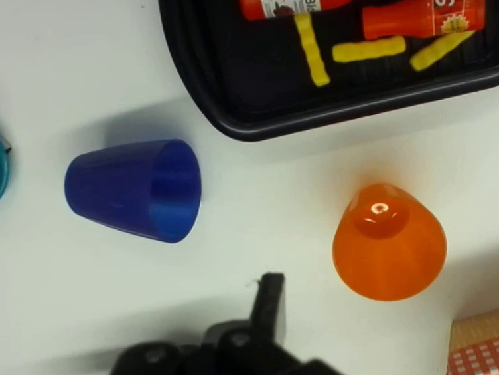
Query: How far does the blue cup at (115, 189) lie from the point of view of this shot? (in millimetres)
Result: 342
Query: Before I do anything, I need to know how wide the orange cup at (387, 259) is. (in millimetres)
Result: 80
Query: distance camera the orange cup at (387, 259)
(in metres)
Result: 0.353
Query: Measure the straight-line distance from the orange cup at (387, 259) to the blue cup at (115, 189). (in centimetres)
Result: 19.9
